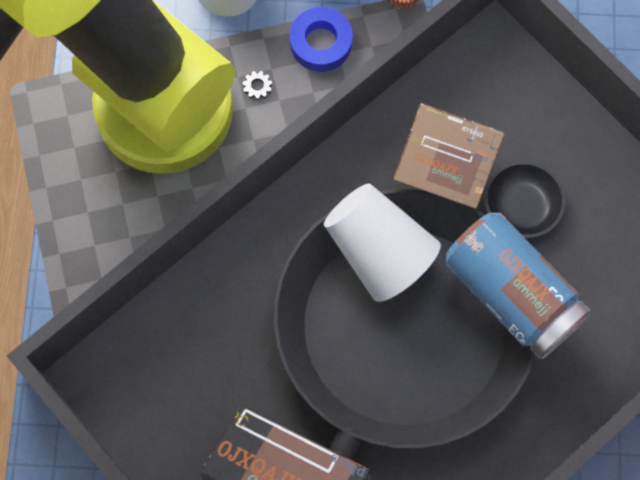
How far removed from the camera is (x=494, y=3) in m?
1.373

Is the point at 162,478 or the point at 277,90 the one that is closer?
the point at 162,478

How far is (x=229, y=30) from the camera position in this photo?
1.368 metres

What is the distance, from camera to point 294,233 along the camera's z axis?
1.303 meters

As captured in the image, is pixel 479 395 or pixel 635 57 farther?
pixel 635 57

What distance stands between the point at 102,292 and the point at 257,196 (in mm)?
189

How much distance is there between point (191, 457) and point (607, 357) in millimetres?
393

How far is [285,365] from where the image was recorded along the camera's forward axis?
1.221 m

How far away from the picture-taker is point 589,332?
1275 mm

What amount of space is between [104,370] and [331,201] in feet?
0.874

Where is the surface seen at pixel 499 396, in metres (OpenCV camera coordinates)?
(0.160, 0.140, 1.226)

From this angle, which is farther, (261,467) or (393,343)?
(393,343)

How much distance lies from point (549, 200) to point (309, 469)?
364 millimetres

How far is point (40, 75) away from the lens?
2.029 metres

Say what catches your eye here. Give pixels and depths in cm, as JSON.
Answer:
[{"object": "box", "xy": [448, 156], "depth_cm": 123.7}, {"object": "pan", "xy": [397, 344], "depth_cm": 126.8}]

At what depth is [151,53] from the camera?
1116 mm

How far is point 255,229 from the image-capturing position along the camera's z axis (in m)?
1.305

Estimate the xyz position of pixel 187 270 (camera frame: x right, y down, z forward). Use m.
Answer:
(-0.125, 0.029, 1.293)
